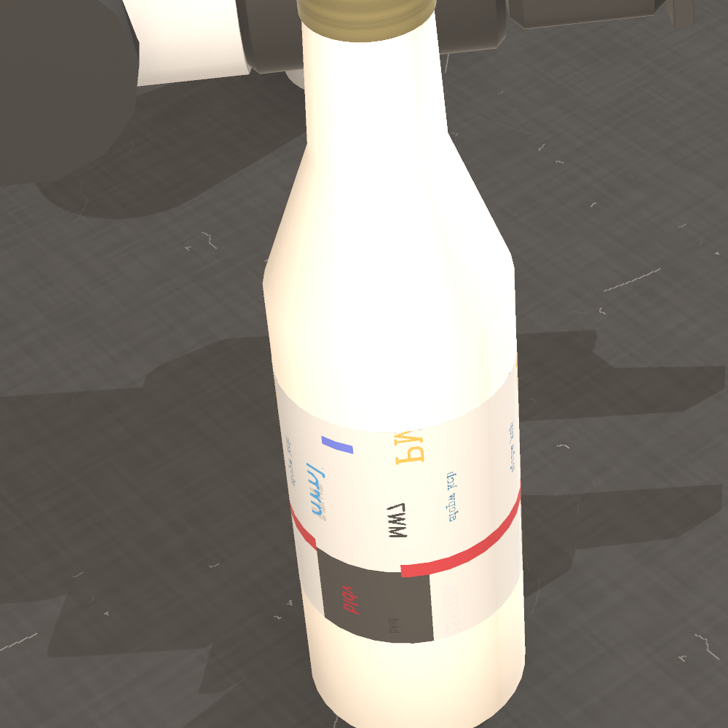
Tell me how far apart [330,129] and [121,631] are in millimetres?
206

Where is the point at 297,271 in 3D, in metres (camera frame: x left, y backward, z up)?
(0.015, -0.507, 0.021)

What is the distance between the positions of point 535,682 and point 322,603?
0.235 feet

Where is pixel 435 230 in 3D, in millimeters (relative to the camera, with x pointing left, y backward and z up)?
(-16, -496, 30)

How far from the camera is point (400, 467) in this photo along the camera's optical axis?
1.729 ft

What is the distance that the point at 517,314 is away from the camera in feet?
2.375

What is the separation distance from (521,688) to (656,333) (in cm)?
15.3

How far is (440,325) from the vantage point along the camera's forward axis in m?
0.504

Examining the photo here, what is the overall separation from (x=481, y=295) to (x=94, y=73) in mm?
185

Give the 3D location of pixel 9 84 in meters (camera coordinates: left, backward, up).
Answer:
(0.103, -0.645, 0.082)

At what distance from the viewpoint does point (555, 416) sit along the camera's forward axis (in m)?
0.687

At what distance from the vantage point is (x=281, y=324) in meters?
0.515

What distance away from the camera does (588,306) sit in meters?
0.725

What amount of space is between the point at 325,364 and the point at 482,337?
1.45 inches

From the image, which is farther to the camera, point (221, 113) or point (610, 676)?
point (221, 113)

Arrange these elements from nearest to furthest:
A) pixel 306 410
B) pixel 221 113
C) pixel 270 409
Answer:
pixel 306 410 < pixel 270 409 < pixel 221 113

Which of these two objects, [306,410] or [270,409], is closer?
[306,410]

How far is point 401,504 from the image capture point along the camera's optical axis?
53.5cm

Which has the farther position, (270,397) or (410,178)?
(270,397)

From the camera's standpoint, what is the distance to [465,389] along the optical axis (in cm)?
51.8

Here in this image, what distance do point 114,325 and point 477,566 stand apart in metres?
0.217

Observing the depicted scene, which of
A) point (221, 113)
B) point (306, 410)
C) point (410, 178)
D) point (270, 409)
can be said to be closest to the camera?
point (410, 178)

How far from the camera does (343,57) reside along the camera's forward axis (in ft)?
1.539
